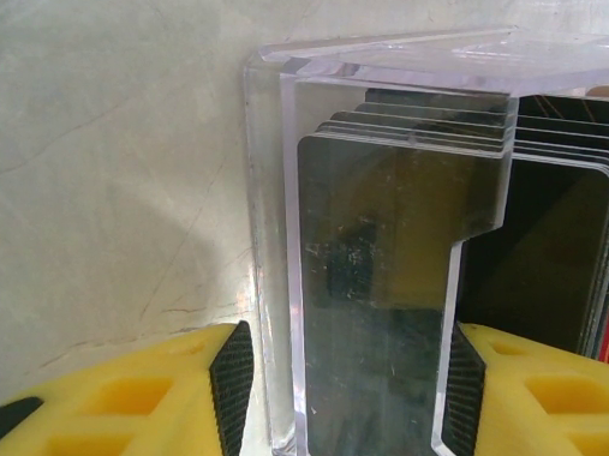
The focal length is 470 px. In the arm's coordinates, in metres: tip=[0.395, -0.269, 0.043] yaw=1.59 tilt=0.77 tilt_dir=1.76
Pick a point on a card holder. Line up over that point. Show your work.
Card holder: at (272, 241)
Going straight down, the gripper lands at: (327, 335)
Error right in the picture ~ 0.001 m
Error up in the picture ~ 0.014 m
Picture right, in the arm's axes = (cos(yaw), sin(yaw)) = (cos(1.59), sin(1.59)) = (-0.019, 1.000)
Picture up, in the arm's axes = (-sin(yaw), cos(yaw)) = (-1.000, -0.019)
Move = error right * picture right + error up * picture up = 0.001 * (-0.019, 1.000) + 0.014 * (-1.000, -0.019) = (-0.014, 0.001) m
New position = tip + move = (0.395, -0.269) + (-0.014, 0.001) = (0.381, -0.268) m
Distance to move = sqrt((-0.014)**2 + 0.001**2) = 0.014 m
Already lined up (within 0.02 m)? 0.014 < 0.02, so yes
